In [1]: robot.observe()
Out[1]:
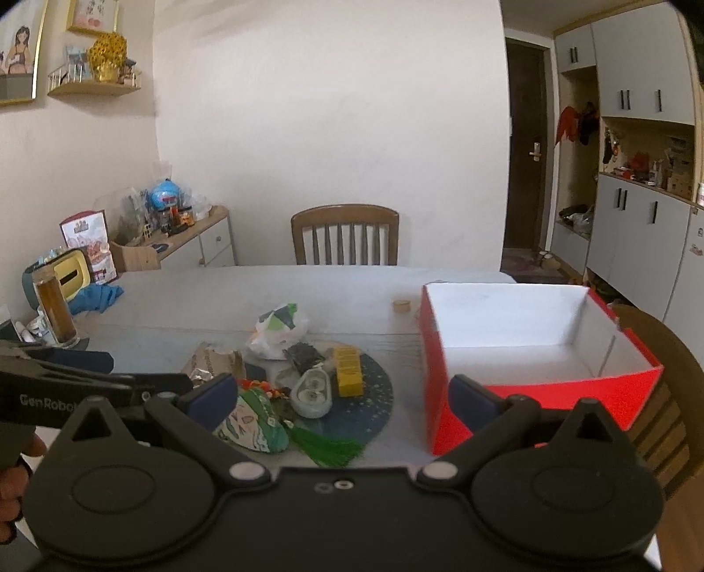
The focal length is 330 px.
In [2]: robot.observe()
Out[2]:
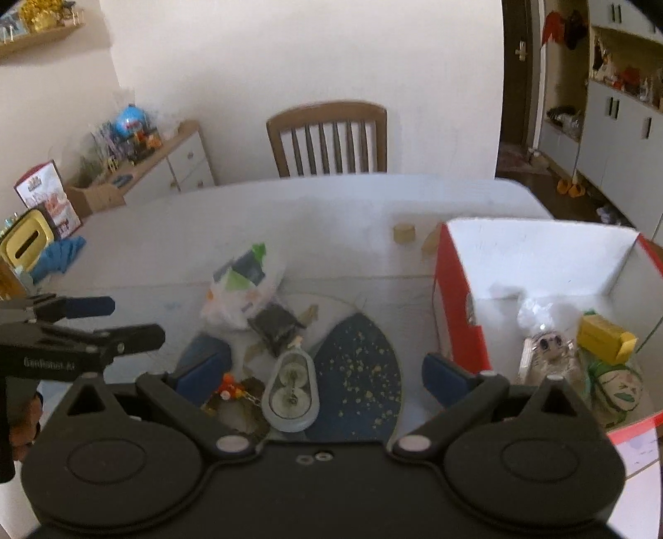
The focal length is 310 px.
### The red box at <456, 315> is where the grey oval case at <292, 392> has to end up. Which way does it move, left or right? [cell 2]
Right.

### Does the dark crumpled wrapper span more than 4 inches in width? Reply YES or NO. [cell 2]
NO.

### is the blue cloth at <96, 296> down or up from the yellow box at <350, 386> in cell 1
Up.

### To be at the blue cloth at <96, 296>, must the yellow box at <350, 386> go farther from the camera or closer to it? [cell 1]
Farther.

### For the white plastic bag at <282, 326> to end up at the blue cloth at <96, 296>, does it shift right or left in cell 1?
Left.

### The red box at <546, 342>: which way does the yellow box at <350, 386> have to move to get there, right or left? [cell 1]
Right.

